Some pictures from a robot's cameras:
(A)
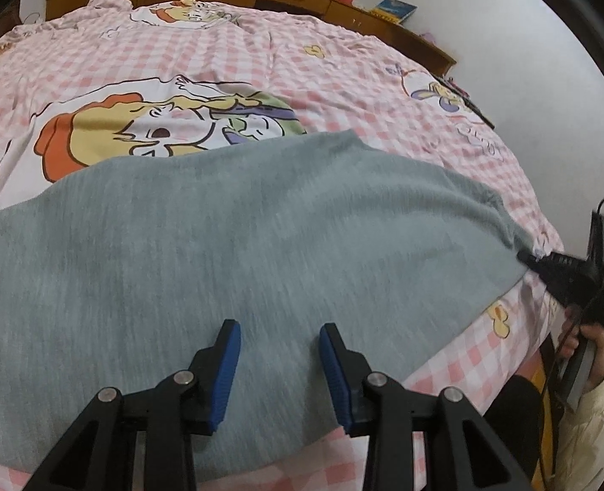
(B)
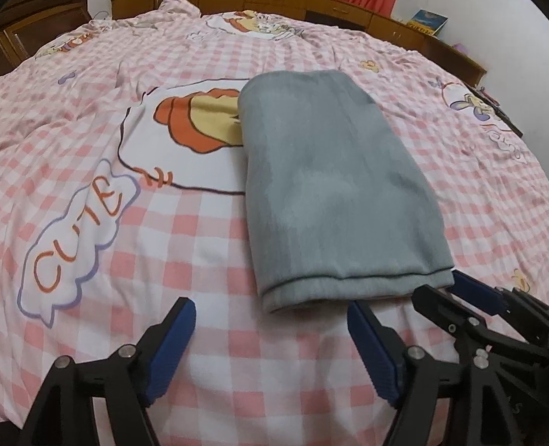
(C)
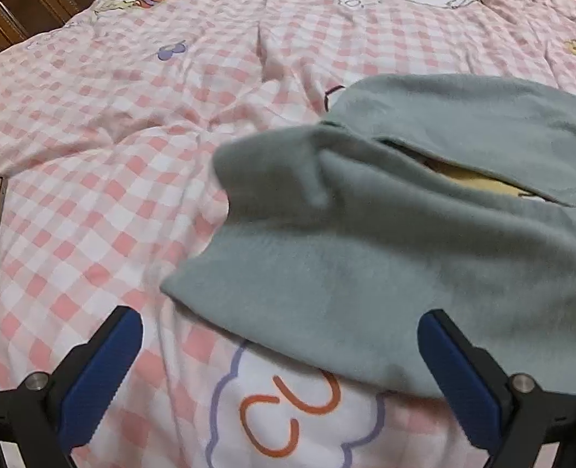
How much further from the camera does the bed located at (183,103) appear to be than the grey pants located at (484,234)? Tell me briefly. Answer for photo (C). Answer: Close to 18.1 centimetres.
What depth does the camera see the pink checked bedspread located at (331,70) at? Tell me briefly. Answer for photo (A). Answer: 41.7 centimetres from the camera.
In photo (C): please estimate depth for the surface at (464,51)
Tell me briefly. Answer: About 34.9 centimetres.
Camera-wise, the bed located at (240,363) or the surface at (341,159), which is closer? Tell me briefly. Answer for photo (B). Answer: The closer one is the bed located at (240,363).
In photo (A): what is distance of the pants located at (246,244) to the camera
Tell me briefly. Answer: Roughly 13.8 centimetres from the viewpoint.
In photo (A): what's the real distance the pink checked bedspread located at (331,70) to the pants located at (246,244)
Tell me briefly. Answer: The distance is about 44.7 centimetres.
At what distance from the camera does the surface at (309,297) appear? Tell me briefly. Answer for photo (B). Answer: Approximately 11.0 centimetres.
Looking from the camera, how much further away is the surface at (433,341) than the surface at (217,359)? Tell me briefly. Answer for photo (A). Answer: It's 7.2 centimetres deeper.
